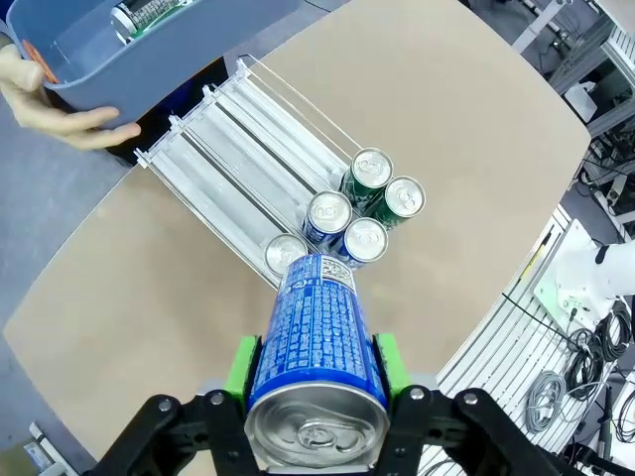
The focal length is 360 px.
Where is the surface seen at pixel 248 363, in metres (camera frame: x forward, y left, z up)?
(0.125, 0.026, -0.045)

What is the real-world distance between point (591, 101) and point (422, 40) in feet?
5.121

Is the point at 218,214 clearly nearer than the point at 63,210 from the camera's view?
Yes

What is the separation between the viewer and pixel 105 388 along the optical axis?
1.563 ft

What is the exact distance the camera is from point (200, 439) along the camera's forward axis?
0.097 meters

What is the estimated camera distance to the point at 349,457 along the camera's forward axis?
0.106 m

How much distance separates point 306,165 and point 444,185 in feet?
0.776

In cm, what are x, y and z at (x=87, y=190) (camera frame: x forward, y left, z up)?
(138.2, 105.2, 22.6)

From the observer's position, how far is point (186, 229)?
0.529 m

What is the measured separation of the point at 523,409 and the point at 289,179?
28.69 inches

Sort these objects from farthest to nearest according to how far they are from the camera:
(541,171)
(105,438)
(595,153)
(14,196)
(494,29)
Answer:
(494,29) → (595,153) → (14,196) → (541,171) → (105,438)

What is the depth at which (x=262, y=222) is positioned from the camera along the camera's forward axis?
1.762ft

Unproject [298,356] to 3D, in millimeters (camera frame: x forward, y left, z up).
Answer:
(113, 7, -38)

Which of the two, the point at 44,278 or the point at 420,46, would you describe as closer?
the point at 44,278

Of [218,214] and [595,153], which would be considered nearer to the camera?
[218,214]

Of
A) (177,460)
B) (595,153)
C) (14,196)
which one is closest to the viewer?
(177,460)

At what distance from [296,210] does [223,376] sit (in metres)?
0.278

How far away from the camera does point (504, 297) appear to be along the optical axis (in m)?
0.704

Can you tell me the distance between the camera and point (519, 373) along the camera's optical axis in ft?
2.252

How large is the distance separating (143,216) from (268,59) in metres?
0.349

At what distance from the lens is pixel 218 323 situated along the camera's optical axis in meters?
0.514

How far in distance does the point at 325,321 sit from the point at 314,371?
3.2 centimetres

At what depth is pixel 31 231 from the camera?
1311 mm
